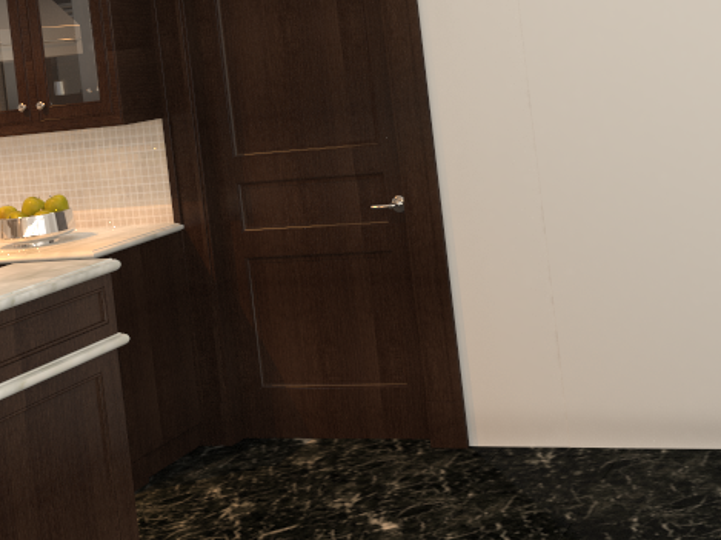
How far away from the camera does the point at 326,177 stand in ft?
17.6

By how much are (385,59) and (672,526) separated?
2.00 m

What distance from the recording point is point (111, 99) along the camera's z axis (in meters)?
5.25

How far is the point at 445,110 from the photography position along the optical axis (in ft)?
16.5

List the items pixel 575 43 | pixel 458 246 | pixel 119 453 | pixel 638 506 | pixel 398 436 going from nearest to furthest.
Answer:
pixel 119 453
pixel 638 506
pixel 575 43
pixel 458 246
pixel 398 436

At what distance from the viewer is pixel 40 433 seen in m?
3.17

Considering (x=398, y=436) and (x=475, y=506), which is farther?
(x=398, y=436)

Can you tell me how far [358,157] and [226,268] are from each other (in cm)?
77

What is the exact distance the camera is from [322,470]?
17.1ft

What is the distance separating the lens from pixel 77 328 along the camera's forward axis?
3293mm

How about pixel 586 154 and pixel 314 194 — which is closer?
pixel 586 154

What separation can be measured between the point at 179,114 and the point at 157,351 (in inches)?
36.8

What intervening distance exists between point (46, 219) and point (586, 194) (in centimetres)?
207

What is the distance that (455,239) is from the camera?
5.11 metres

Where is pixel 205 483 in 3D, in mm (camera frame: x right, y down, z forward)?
(-570, 772, 5213)

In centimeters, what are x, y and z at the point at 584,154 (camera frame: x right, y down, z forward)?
(80, -41, 483)

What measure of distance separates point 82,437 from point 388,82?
2294 mm

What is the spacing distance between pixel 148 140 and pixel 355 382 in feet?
4.22

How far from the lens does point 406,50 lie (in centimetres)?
502

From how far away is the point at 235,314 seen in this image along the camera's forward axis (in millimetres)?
5651

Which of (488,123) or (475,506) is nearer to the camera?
(475,506)

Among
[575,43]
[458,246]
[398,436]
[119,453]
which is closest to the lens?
[119,453]

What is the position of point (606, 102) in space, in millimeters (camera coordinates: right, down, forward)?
(872, -588, 4760)
